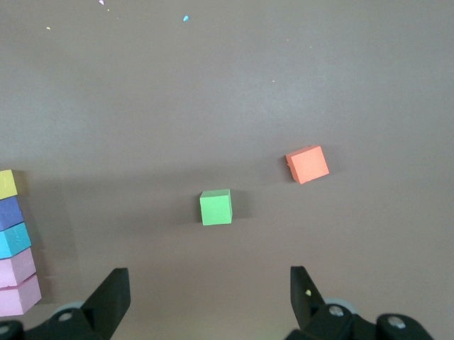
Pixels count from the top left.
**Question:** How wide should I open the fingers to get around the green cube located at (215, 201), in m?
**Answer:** 0.064 m

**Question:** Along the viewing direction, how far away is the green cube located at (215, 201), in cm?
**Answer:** 55.9 cm

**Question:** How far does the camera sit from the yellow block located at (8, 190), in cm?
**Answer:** 60.8 cm

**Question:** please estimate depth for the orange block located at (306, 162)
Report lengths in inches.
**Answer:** 21.3 in

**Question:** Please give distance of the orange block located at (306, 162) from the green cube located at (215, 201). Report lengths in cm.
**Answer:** 19.8 cm

